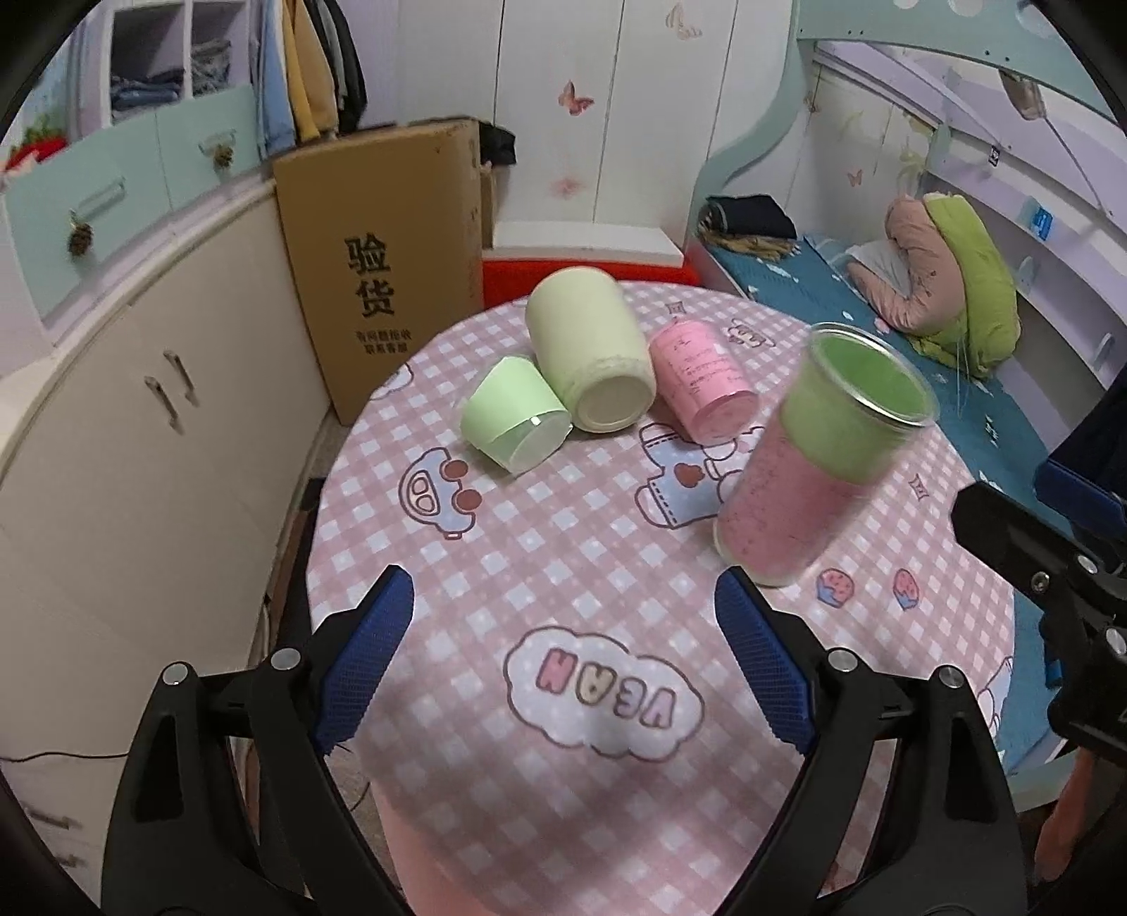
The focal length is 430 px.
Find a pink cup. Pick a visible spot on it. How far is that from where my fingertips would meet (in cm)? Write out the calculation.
Where the fingertips would meet: at (563, 566), depth ~ 13.1 cm
Pink cup: at (706, 389), depth ~ 26.2 cm
Forward = object depth - fingertip depth = 26.2 - 13.1 = 13.1 cm
Right of the fingertips ~ 9.0 cm
Down from the fingertips ~ -7.5 cm
Distance = sqrt(forward**2 + right**2 + down**2) = sqrt(13.1**2 + 9.0**2 + (-7.5)**2) = 17.6 cm
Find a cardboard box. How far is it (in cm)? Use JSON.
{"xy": [381, 211], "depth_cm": 77.3}
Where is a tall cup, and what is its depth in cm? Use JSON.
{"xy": [854, 402], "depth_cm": 13.3}
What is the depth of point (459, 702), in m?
0.17
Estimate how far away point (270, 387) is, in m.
0.84
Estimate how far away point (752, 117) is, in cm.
114.7
